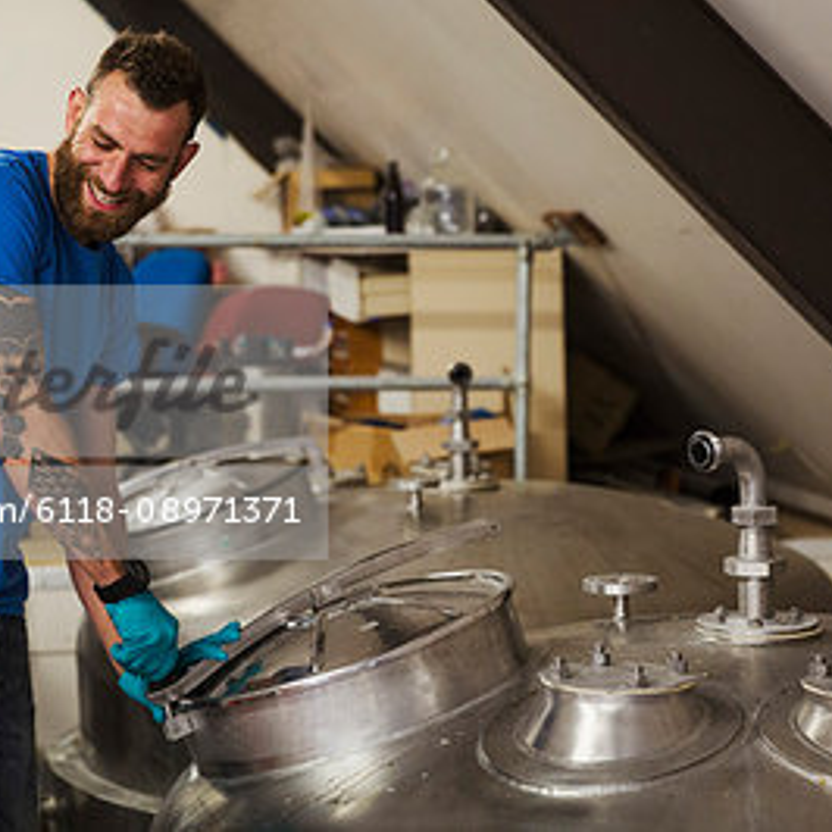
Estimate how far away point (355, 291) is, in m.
4.418
